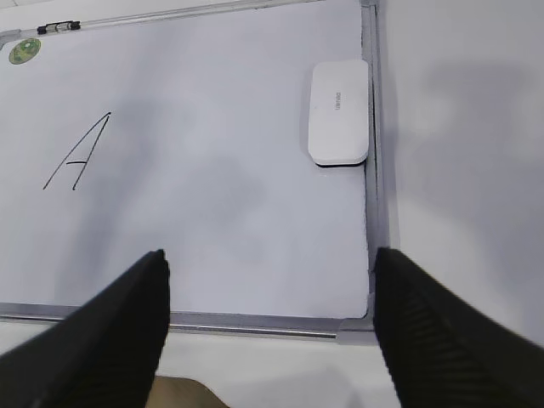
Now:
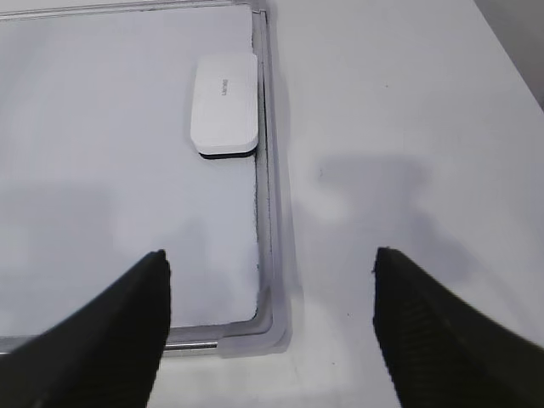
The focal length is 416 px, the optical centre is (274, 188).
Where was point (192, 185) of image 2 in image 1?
[309, 192]
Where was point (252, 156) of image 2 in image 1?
[362, 166]
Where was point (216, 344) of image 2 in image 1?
[335, 336]
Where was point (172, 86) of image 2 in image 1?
[287, 91]
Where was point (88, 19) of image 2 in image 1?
[210, 21]
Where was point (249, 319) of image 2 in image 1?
[361, 317]
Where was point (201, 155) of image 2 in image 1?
[316, 164]
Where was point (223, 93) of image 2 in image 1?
[337, 108]
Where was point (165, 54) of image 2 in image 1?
[280, 57]
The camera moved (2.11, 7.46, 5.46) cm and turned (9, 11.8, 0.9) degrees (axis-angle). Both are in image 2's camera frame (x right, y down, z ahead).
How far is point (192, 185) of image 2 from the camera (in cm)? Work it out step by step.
Same point in image 1: (309, 192)
Lens distortion: small
Without the rotation = (309, 192) rotated by (-9, -11.8, -0.9) degrees = (223, 258)
Shift in y = 258 - 185 = 73 px
Pixels from centre = 258 - 188 = 70 px
Depth = (focal length * move down - pixels from centre * move ahead) / shift = (416 * 7.46 - 70 * 5.46) / 73 = (3103.36 - 382.2) / 73 = 2721.16 / 73 = 37.3 cm
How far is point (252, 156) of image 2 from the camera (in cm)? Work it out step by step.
Same point in image 1: (362, 166)
Lens distortion: small
Without the rotation = (362, 166) rotated by (-9, -11.8, -0.9) degrees = (275, 231)
Shift in y = 231 - 156 = 75 px
Pixels from centre = 231 - 188 = 43 px
Depth = (focal length * move down - pixels from centre * move ahead) / shift = (416 * 7.46 - 43 * 5.46) / 75 = (3103.36 - 234.78) / 75 = 2868.58 / 75 = 38.2 cm
